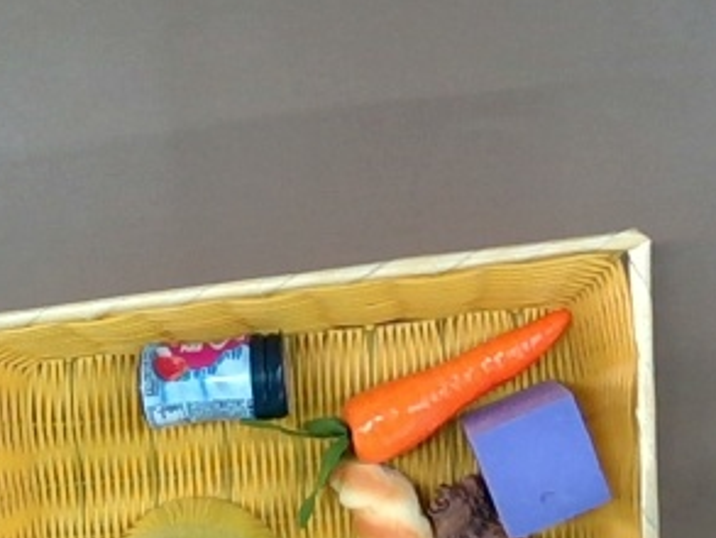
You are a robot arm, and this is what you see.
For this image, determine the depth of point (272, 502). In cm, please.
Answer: approximately 55.8 centimeters
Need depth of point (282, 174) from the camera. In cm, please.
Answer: approximately 54.8 centimeters
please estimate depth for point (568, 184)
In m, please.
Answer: approximately 0.547 meters
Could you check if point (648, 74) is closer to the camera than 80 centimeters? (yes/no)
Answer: yes
